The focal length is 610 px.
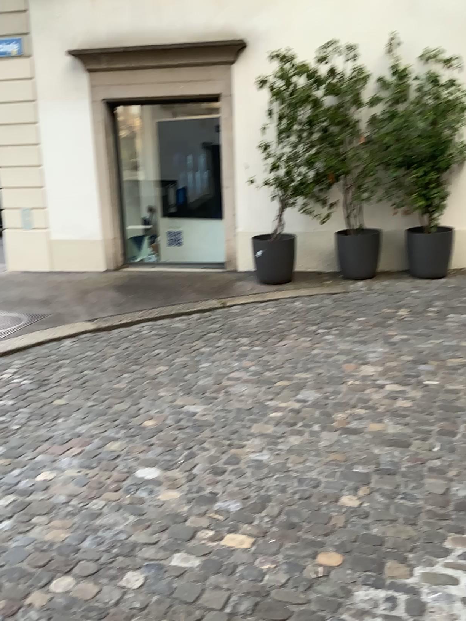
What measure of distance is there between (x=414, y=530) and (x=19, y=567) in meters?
1.57

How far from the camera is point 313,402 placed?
3769 mm

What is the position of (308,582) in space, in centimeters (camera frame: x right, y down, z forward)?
(27, 98, 218)

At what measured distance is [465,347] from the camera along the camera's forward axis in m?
4.57

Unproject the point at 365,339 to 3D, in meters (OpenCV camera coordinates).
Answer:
(1.07, 0.24, 4.91)

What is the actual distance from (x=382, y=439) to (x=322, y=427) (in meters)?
0.35

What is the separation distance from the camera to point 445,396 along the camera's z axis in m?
3.71

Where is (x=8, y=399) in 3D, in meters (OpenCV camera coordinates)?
(-1.55, 0.62, 4.24)

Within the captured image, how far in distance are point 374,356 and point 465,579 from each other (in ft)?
8.07

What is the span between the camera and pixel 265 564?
2.29 m

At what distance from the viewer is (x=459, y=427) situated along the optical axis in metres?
3.28

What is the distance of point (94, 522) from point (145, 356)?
2.28 meters

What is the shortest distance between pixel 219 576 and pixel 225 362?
243 centimetres

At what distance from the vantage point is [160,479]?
2.98 metres

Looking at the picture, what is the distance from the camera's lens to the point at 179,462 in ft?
10.3

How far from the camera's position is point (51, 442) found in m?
3.50

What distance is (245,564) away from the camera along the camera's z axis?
2.30m
